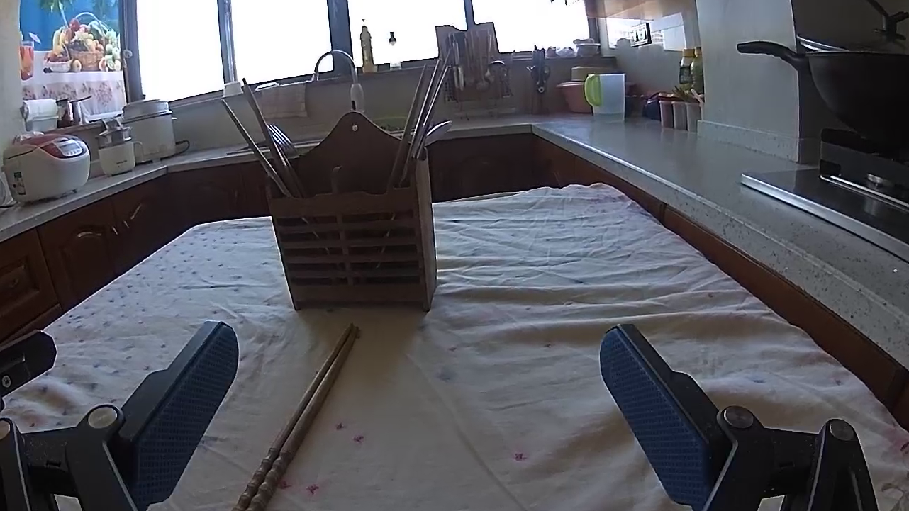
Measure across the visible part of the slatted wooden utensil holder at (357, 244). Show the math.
Physical span ≈ 18.9 cm
Edges: (342, 117), (358, 304)
Apparent span = √((358 − 342)² + (304 − 117)²) = 188 px
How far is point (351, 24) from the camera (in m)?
2.115
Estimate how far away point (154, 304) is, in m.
0.439
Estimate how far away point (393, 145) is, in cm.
43.2
